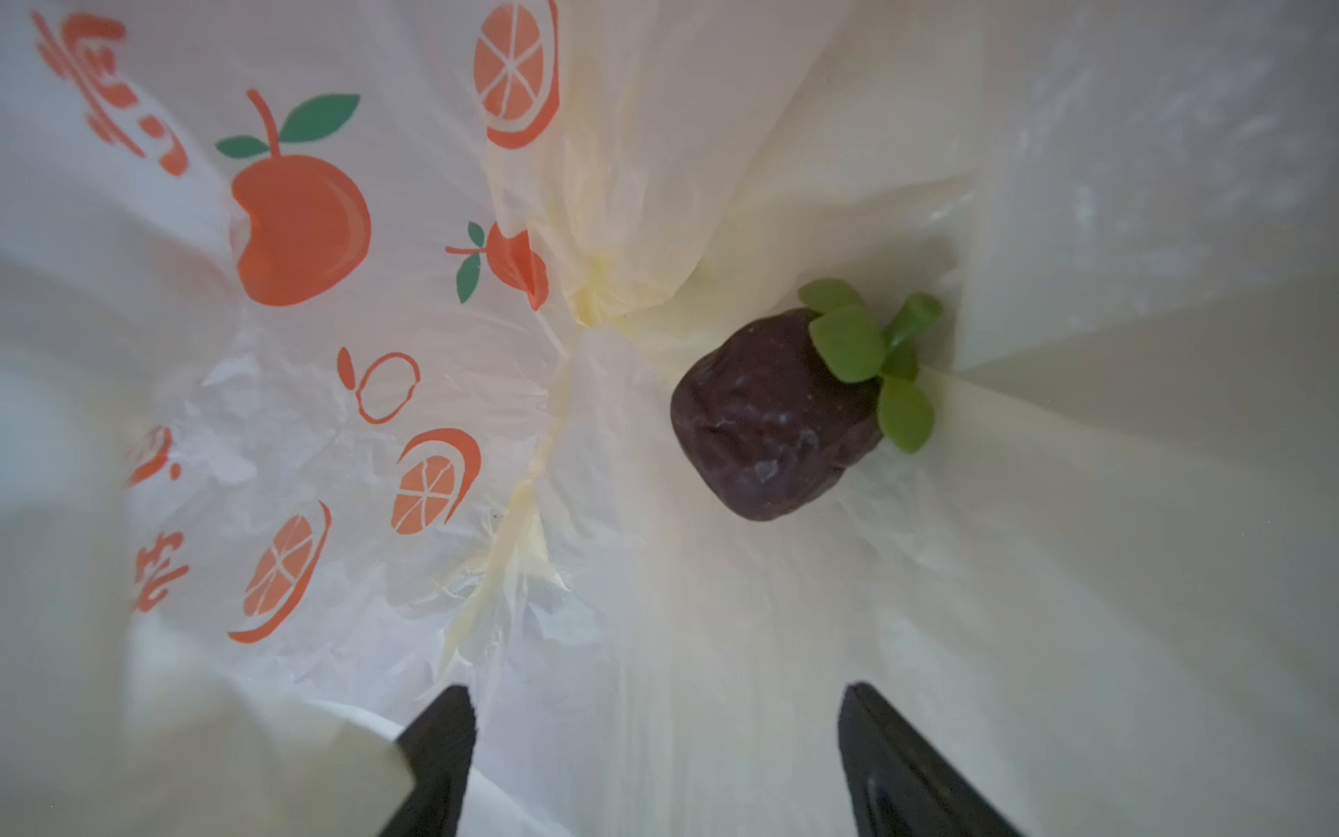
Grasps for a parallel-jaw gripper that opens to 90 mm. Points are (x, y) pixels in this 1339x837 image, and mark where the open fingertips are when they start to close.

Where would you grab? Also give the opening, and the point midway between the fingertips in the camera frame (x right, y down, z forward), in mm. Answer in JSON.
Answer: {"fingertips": [[725, 317], [853, 534]], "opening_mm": 76, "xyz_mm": [40, -8, 146]}

